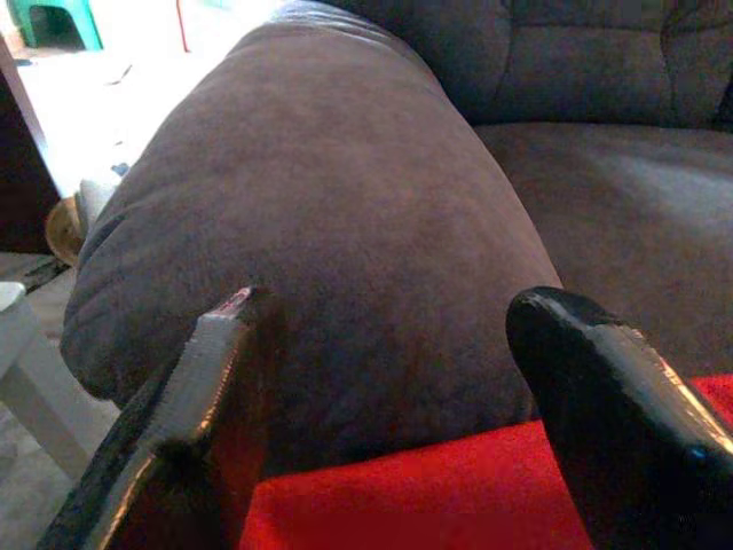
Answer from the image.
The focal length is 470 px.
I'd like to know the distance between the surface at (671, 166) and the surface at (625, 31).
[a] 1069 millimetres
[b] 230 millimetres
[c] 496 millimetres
b
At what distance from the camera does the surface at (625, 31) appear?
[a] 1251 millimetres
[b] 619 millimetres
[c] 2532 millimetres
b
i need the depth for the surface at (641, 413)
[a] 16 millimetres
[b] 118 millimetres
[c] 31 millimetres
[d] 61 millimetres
d
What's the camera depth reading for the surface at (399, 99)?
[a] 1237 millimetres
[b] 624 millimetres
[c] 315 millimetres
c
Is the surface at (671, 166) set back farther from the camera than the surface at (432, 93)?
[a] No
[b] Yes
b
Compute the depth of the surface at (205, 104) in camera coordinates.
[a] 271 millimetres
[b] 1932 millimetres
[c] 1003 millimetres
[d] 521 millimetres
a
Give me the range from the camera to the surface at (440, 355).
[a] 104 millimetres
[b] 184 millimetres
b
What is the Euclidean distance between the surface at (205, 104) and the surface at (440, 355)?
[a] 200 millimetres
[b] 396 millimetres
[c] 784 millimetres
a
